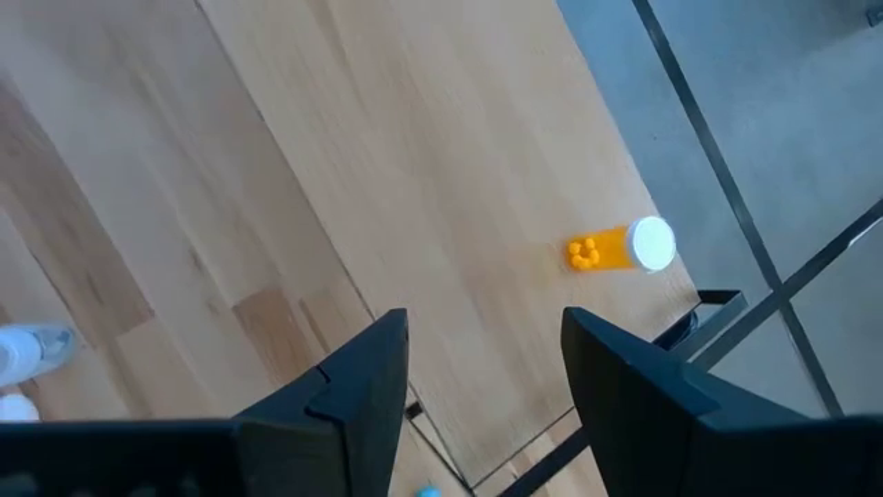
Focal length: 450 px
The bottle at (37, 345) — how much sideways and how much up or down to line up?
(A) left by 0.254 meters; down by 0.089 meters
(B) right by 0.254 meters; up by 0.089 meters
(C) right by 0.254 meters; down by 0.089 meters
(D) left by 0.254 meters; up by 0.089 meters
=> A
The bottle at (37, 345) — how far ahead of the fingertips along the approach axis?
(A) 0.064 meters
(B) 0.127 meters
(C) 0.251 meters
(D) 0.032 meters
=> B
